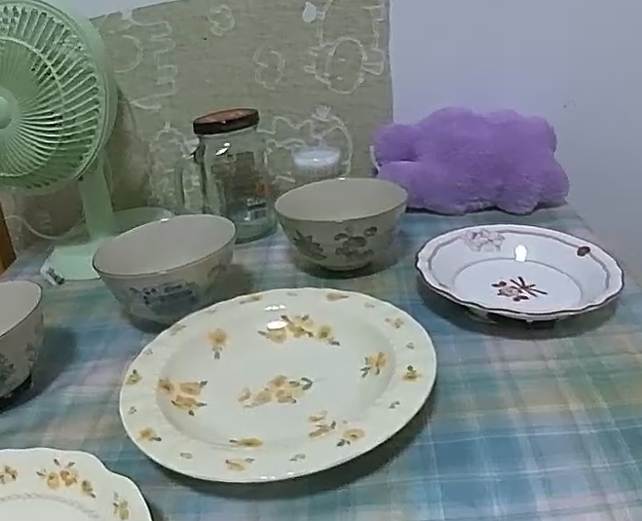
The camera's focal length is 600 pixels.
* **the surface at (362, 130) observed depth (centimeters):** 74.3
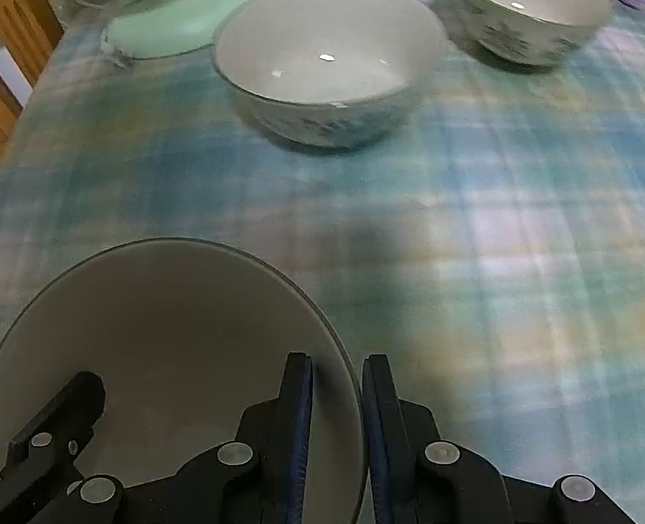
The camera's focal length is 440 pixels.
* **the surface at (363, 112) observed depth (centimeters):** 19.7
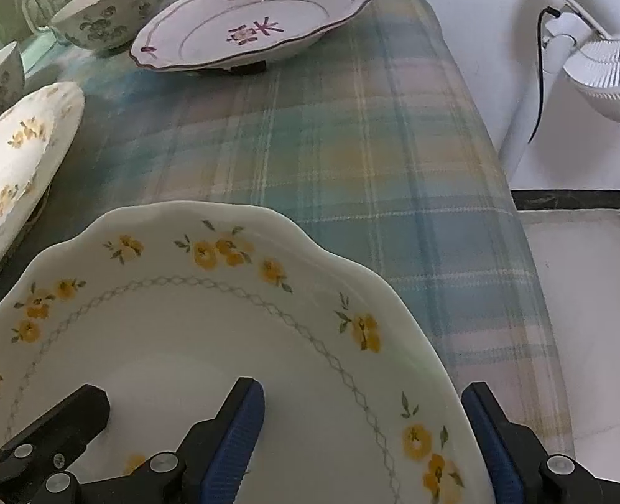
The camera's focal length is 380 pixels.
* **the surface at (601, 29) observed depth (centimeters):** 30.4
